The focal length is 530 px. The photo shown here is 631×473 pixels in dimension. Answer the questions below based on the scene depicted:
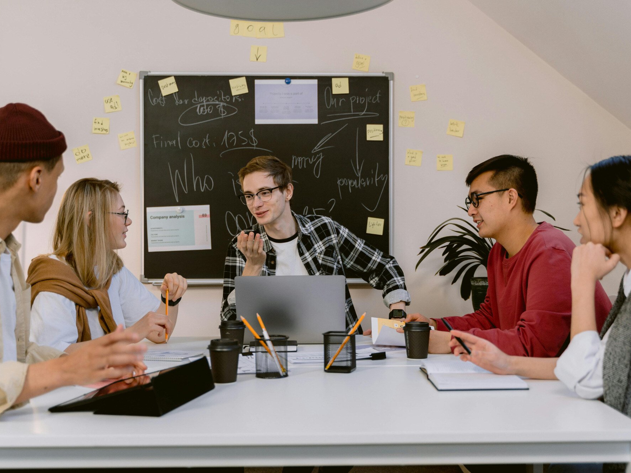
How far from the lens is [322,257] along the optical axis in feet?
8.44

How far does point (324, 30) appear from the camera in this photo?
3.05 metres

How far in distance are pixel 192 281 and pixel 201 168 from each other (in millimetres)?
653

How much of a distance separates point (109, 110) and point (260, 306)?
1.91m

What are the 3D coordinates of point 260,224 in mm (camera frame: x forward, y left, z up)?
(2572, 268, 59)

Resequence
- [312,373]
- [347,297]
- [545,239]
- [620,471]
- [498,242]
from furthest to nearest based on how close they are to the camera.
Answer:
[347,297] > [498,242] > [545,239] > [312,373] > [620,471]

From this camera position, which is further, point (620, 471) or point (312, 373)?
point (312, 373)

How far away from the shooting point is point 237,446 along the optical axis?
929mm

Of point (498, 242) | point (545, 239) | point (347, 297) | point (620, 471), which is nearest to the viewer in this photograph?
point (620, 471)

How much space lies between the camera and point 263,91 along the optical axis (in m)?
3.03

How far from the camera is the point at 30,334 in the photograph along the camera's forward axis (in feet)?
5.29

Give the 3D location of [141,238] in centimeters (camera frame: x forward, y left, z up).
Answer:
(300, 99, -1)

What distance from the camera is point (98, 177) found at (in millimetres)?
3072

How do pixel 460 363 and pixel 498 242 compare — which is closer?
pixel 460 363

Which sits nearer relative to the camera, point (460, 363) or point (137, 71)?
point (460, 363)

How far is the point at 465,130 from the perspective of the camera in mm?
3058

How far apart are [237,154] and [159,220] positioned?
58cm

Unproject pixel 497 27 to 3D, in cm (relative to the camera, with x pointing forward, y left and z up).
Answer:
(306, -106, 122)

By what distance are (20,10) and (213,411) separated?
3.00 metres

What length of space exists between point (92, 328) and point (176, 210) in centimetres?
115

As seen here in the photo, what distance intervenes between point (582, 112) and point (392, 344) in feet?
6.95

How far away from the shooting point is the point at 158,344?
2.01 m

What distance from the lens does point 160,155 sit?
3.02 meters
